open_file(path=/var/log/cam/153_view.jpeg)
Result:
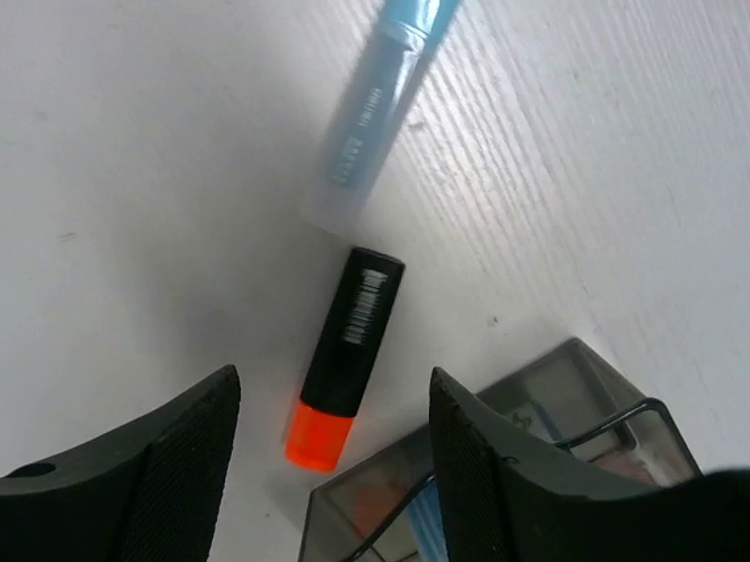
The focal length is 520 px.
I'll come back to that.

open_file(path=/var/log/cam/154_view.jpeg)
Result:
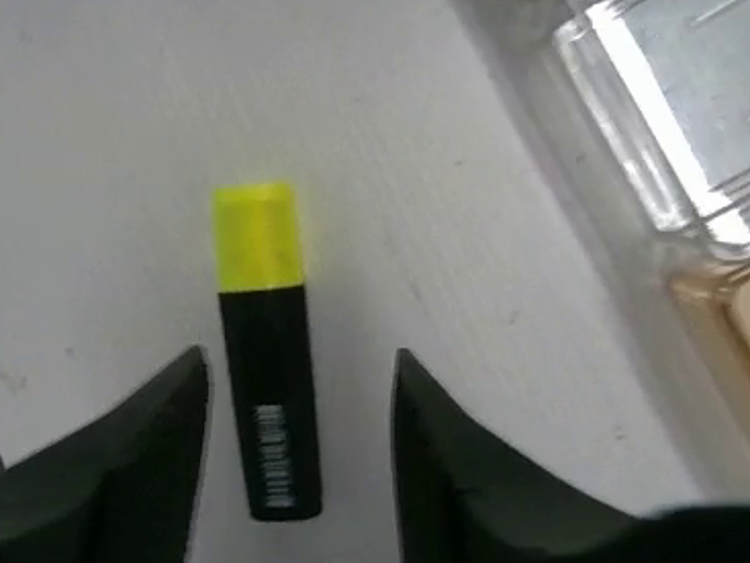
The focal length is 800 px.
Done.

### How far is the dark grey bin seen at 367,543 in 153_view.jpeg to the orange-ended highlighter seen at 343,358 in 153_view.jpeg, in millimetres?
74 mm.

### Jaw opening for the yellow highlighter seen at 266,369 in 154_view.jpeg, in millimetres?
26 mm.

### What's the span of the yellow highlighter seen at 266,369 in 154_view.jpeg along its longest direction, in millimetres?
105 mm.

